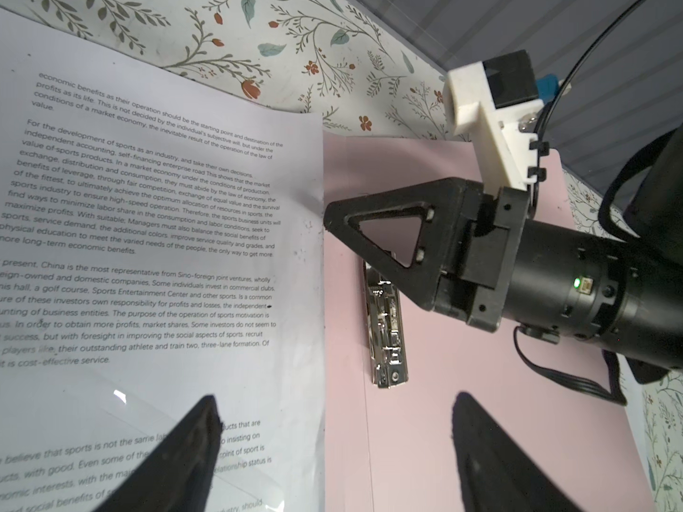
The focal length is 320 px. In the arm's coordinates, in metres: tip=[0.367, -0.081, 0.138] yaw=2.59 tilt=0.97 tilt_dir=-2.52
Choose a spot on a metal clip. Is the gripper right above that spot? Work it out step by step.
Metal clip: pixel (383, 299)
Spot straight below the gripper: (230, 394)
Gap right in the image ≈ 0.109 m
Gap up in the image ≈ 0.061 m
Image right, in the arm's axes = (cos(yaw), sin(yaw)) = (cos(2.59), sin(2.59)) = (-0.852, 0.524)
Image up, in the arm's axes = (-sin(yaw), cos(yaw)) = (-0.524, -0.852)
Move = gap right * image right + gap up * image up = 0.109 * (-0.852, 0.524) + 0.061 * (-0.524, -0.852) = (-0.125, 0.005) m
Target = tip + move = (0.367, -0.081) + (-0.125, 0.005) = (0.242, -0.076) m
Distance to move = sqrt((-0.125)^2 + 0.005^2) = 0.125 m
Lined up (within 0.02 m)? 0.125 >= 0.02, so no
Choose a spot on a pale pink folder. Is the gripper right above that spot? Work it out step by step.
Pale pink folder: pixel (389, 447)
Spot straight below the gripper: (230, 394)
Gap right in the image ≈ 0.117 m
Gap up in the image ≈ -0.035 m
Image right, in the arm's axes = (cos(yaw), sin(yaw)) = (cos(2.59), sin(2.59)) = (-0.852, 0.524)
Image up, in the arm's axes = (-sin(yaw), cos(yaw)) = (-0.524, -0.852)
Move = gap right * image right + gap up * image up = 0.117 * (-0.852, 0.524) + (-0.035) * (-0.524, -0.852) = (-0.081, 0.091) m
Target = tip + move = (0.367, -0.081) + (-0.081, 0.091) = (0.286, 0.010) m
Distance to move = sqrt((-0.081)^2 + 0.091^2) = 0.122 m
Lined up (within 0.02 m)? 0.122 >= 0.02, so no
